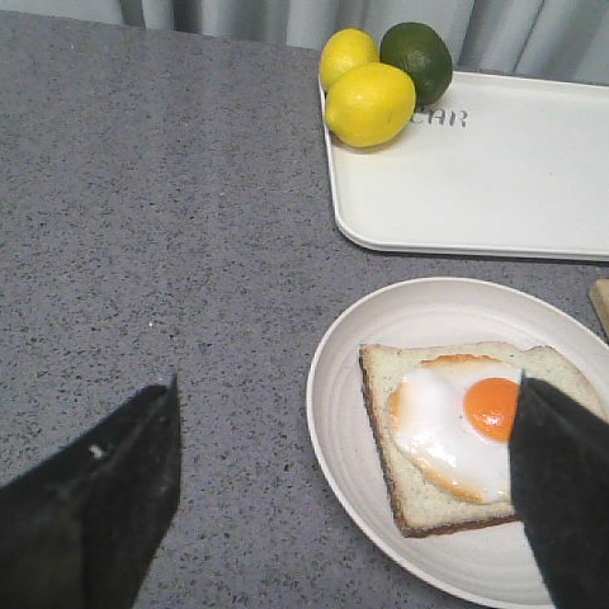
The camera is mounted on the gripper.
How wide is the lemon @ (372, 100) where the fingers would close on it?
=> 7.5 centimetres
How far do you reckon the lime @ (411, 47) is from the round white plate @ (485, 565)?
=> 42.1 centimetres
Is the round white plate or is the tray @ (527, 168) the farther one from the camera?
=> the tray
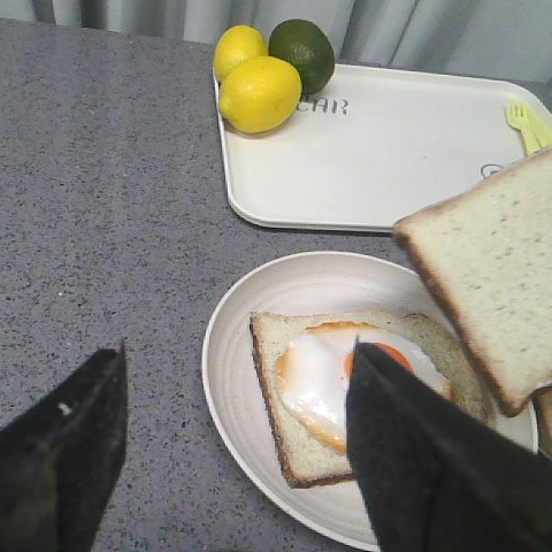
How far do you reckon the round white plate @ (312, 282) is from the tray @ (389, 143)?
=> 22.9 centimetres
Is the round white plate or is the lime @ (297, 40) the farther one from the camera?
=> the lime
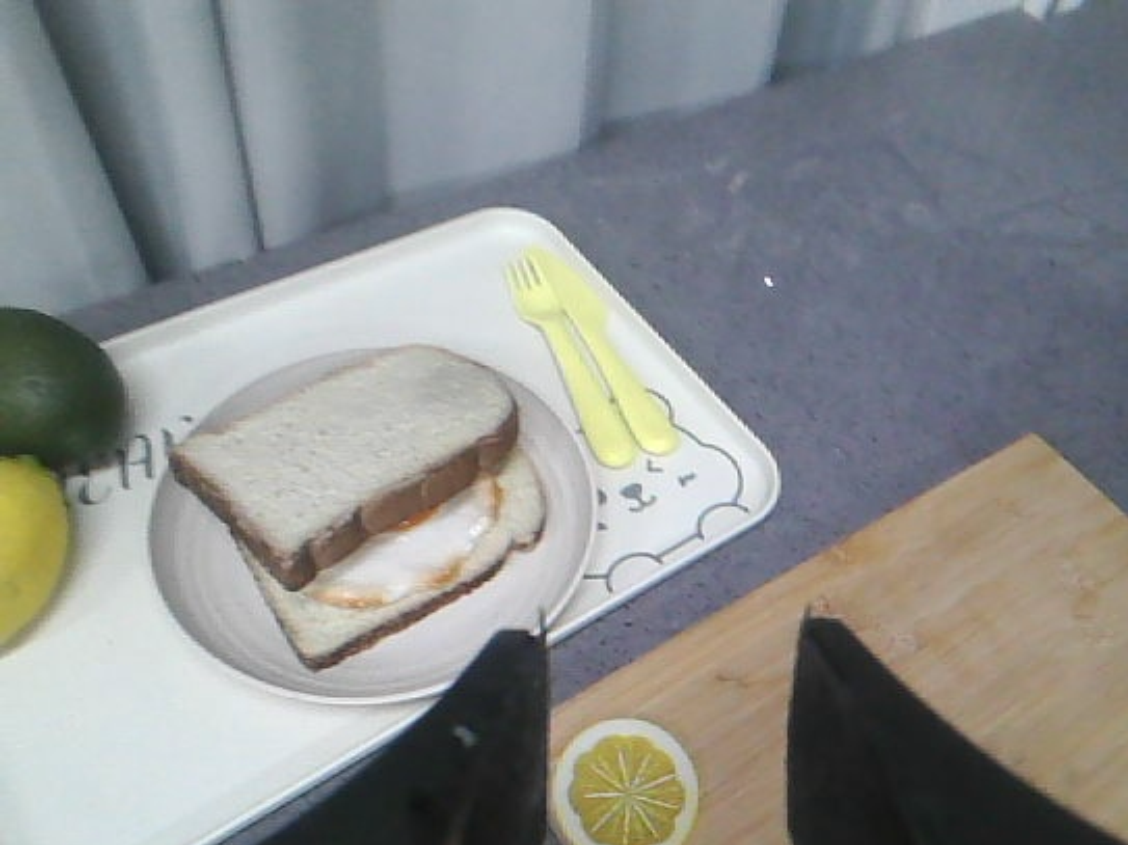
How far do you reckon the bread @ (329, 466) is from the dark brown crust @ (445, 478)?
=> 5.0 centimetres
